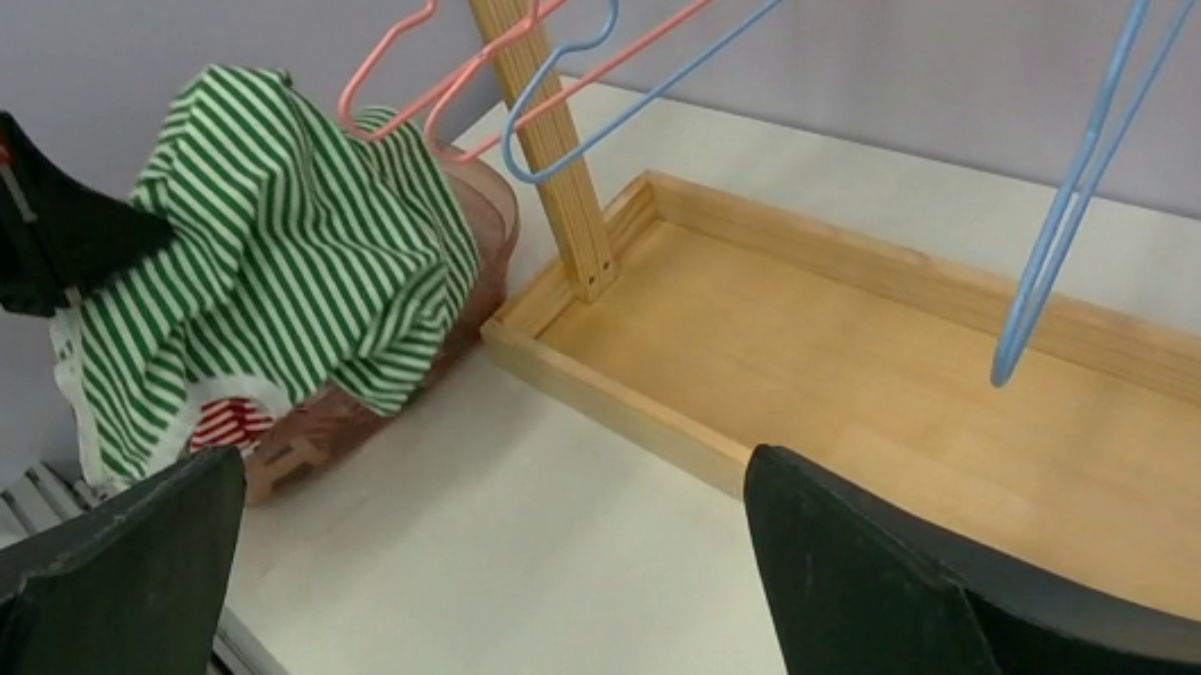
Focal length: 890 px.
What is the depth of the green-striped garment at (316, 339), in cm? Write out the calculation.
Actual size ≈ 18.3 cm
Endpoints: (160, 254), (410, 391)
Apparent size = √((410 - 160)² + (391 - 254)²) = 285 px
Distance = focal length × actual size / apparent size = 890 × 18.3 / 285 = 57.1 cm
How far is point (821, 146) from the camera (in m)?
0.878
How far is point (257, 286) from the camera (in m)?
0.515
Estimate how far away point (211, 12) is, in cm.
86.1
